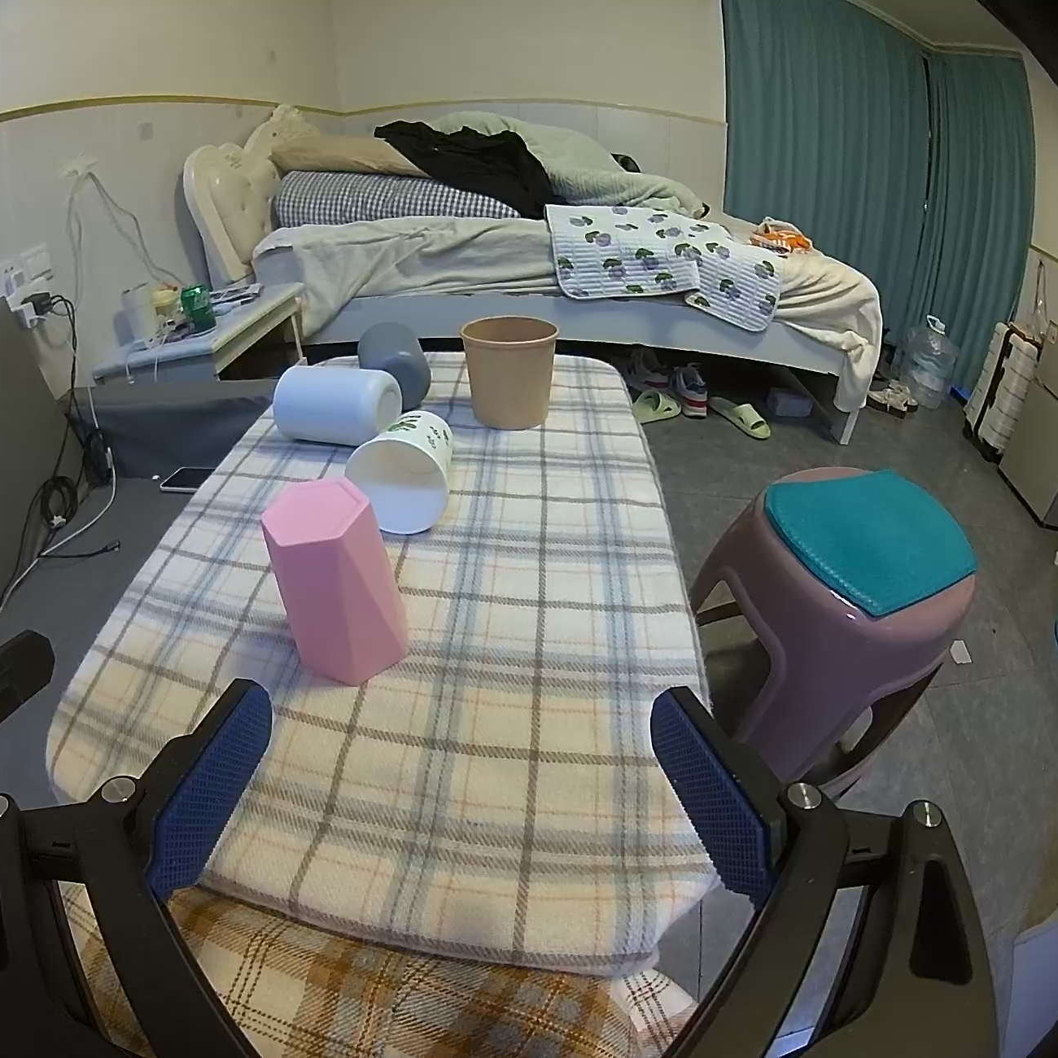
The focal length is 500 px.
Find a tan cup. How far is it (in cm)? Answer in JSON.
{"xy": [510, 351], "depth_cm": 40.2}
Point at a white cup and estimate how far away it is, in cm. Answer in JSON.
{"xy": [402, 468], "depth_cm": 32.6}
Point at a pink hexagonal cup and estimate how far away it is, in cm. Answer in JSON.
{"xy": [330, 556], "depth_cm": 21.4}
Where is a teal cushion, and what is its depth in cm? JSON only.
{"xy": [872, 538], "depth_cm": 38.5}
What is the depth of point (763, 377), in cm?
156.9
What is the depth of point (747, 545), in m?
0.45
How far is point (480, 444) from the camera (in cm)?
44.1
